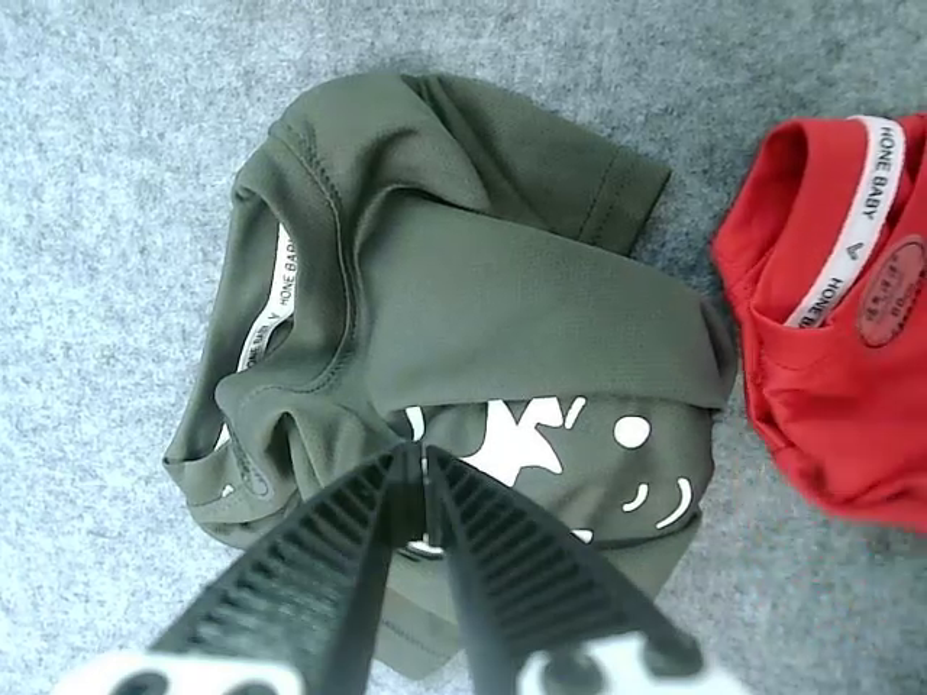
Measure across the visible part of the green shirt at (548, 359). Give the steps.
Real size ~ 15.8 cm
Opposite edges: (220, 282), (726, 401)
Apparent size = sqrt((726 - 220)**2 + (401 - 282)**2) = 520 px
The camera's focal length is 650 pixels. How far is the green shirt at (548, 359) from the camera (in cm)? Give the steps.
Depth = focal length * real size / apparent size = 650 * 15.8 / 520 = 19.8 cm
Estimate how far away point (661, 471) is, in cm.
19.5
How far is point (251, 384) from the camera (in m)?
0.221
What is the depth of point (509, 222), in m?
0.197
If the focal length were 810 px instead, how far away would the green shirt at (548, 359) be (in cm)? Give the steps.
Depth = focal length * real size / apparent size = 810 * 15.8 / 520 = 24.6 cm
